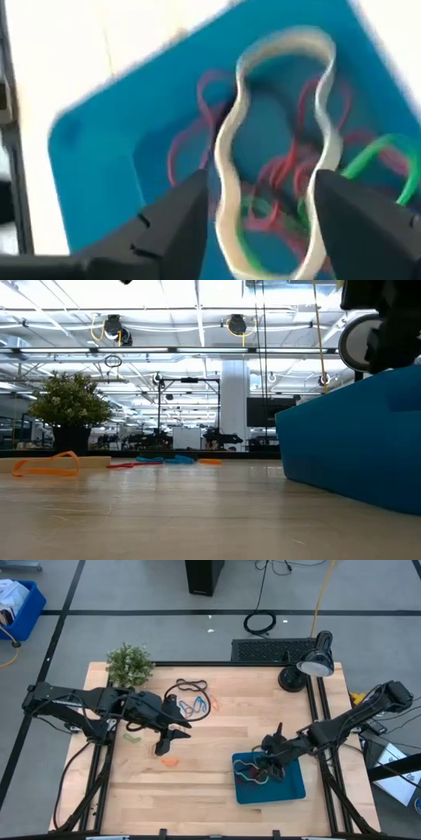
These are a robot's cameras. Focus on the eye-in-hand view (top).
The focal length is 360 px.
Which side would I find the bin at (109, 160) on relative to my fingers, left or right?
Answer:
left
What distance along the pointing axis separates the jaws from the bin at (109, 160) in cm? Digits only.
Answer:
12.4
